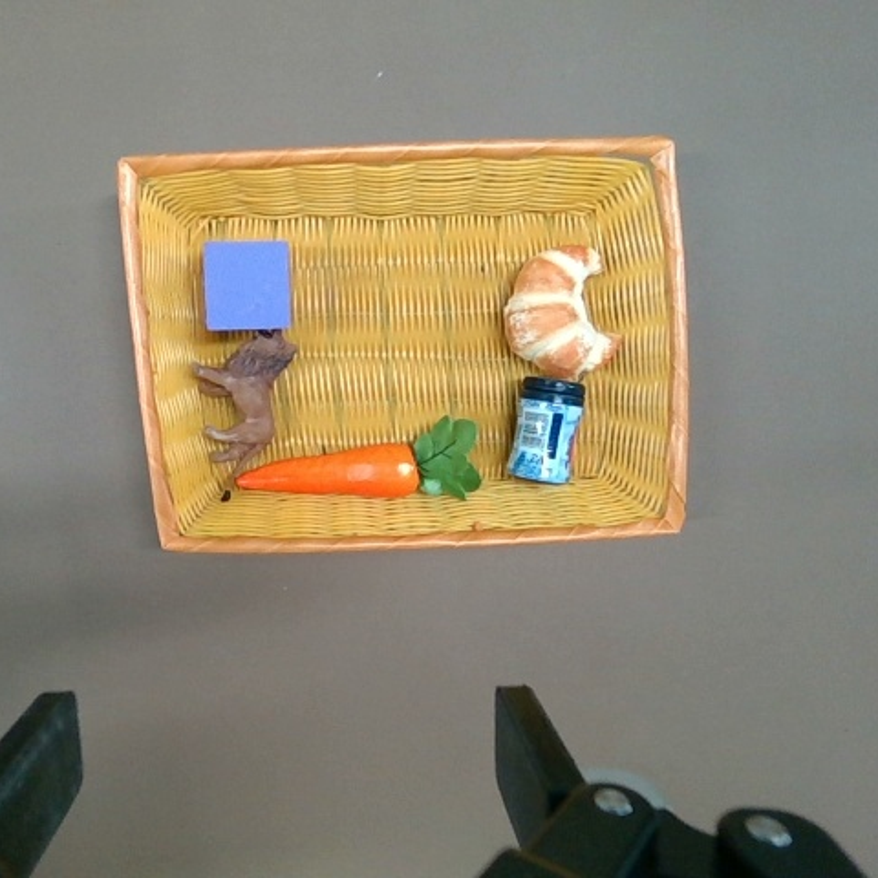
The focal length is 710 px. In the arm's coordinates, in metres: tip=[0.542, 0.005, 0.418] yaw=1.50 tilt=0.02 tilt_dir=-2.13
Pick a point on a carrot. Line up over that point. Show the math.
Carrot: pixel (333, 476)
Spot straight below the gripper: (327, 464)
Offset right in the image ≈ 0.005 m
Offset up in the image ≈ -0.010 m
Image right, in the arm's axes = (cos(yaw), sin(yaw)) = (cos(1.50), sin(1.50)) = (0.071, 0.997)
Image up, in the arm's axes = (-sin(yaw), cos(yaw)) = (-0.997, 0.071)
Move = offset right × image right + offset up × image up = 0.005 × (0.071, 0.997) + (-0.010) × (-0.997, 0.071) = (0.010, 0.004) m
New position = tip + move = (0.542, 0.005) + (0.010, 0.004) = (0.552, 0.009) m
Length of the move = √(0.010² + 0.004²) = 0.011 m
Lined up to begin with (within 0.02 m)? 0.011 < 0.02, so yes
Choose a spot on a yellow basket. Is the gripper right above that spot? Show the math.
Yellow basket: pixel (141, 366)
Spot straight below the gripper: (327, 464)
Offset right in the image ≈ -0.128 m
Offset up in the image ≈ 0.078 m
Image right, in the arm's axes = (cos(yaw), sin(yaw)) = (cos(1.50), sin(1.50)) = (0.071, 0.997)
Image up, in the arm's axes = (-sin(yaw), cos(yaw)) = (-0.997, 0.071)
Move = offset right × image right + offset up × image up = -0.128 × (0.071, 0.997) + 0.078 × (-0.997, 0.071) = (-0.087, -0.122) m
New position = tip + move = (0.542, 0.005) + (-0.087, -0.122) = (0.455, -0.117) m
Length of the move = √((-0.087)² + (-0.122)²) = 0.150 m
Lined up (within 0.02 m)? 0.150 ≥ 0.02, so no
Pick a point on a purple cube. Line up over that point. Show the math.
Purple cube: pixel (247, 286)
Spot straight below the gripper: (327, 464)
Offset right in the image ≈ -0.053 m
Offset up in the image ≈ 0.133 m
Image right, in the arm's axes = (cos(yaw), sin(yaw)) = (cos(1.50), sin(1.50)) = (0.071, 0.997)
Image up, in the arm's axes = (-sin(yaw), cos(yaw)) = (-0.997, 0.071)
Move = offset right × image right + offset up × image up = -0.053 × (0.071, 0.997) + 0.133 × (-0.997, 0.071) = (-0.136, -0.043) m
New position = tip + move = (0.542, 0.005) + (-0.136, -0.043) = (0.406, -0.038) m
Length of the move = √((-0.136)² + (-0.043)²) = 0.143 m
Lined up to begin with (within 0.02 m)? 0.143 ≥ 0.02, so no
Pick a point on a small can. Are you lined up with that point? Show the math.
Small can: pixel (546, 432)
Spot straight below the gripper: (327, 464)
Offset right in the image ≈ 0.165 m
Offset up in the image ≈ 0.025 m
Image right, in the arm's axes = (cos(yaw), sin(yaw)) = (cos(1.50), sin(1.50)) = (0.071, 0.997)
Image up, in the arm's axes = (-sin(yaw), cos(yaw)) = (-0.997, 0.071)
Move = offset right × image right + offset up × image up = 0.165 × (0.071, 0.997) + 0.025 × (-0.997, 0.071) = (-0.013, 0.166) m
New position = tip + move = (0.542, 0.005) + (-0.013, 0.166) = (0.529, 0.171) m
Length of the move = √((-0.013)² + 0.166²) = 0.167 m
Lined up (within 0.02 m)? 0.167 ≥ 0.02, so no
